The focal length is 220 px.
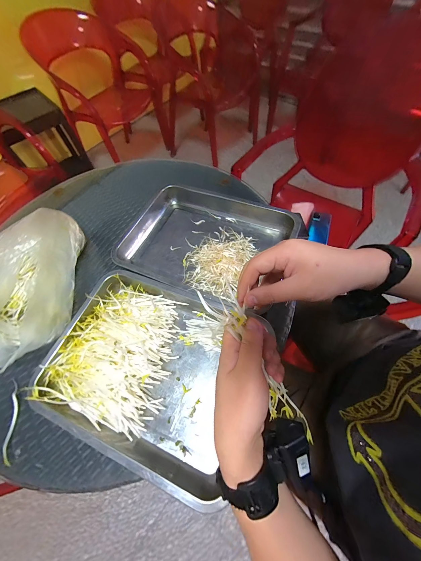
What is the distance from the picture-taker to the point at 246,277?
0.812 feet

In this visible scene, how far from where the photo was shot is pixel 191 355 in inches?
15.46

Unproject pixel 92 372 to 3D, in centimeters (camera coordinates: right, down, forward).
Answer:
(-18.1, 14.1, 33.9)

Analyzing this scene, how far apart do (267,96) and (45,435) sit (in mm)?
2489

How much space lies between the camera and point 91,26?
1.279 m

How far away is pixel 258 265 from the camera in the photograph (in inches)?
9.43

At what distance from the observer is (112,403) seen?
1.099ft

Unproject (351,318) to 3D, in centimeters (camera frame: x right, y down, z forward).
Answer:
(17.1, 4.6, 27.0)

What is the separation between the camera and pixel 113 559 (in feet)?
2.424

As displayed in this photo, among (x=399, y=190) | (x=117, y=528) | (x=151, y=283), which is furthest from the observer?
(x=399, y=190)

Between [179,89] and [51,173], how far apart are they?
87.5cm

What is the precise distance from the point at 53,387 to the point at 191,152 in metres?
1.721

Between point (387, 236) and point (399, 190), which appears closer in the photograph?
point (387, 236)

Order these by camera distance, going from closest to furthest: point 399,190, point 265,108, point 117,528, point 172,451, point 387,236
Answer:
point 172,451 < point 117,528 < point 387,236 < point 399,190 < point 265,108

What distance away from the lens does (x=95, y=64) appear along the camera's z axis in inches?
54.42

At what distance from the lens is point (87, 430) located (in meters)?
0.323

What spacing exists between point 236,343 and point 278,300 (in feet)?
0.218

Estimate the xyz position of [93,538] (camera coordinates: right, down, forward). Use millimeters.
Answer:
(-405, 894, 765)

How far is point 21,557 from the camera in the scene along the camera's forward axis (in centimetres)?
74.2

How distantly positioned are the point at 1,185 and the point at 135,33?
1.490 meters

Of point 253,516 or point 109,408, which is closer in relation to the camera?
point 253,516

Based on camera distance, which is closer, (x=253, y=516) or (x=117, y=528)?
(x=253, y=516)

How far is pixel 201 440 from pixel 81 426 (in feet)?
0.591
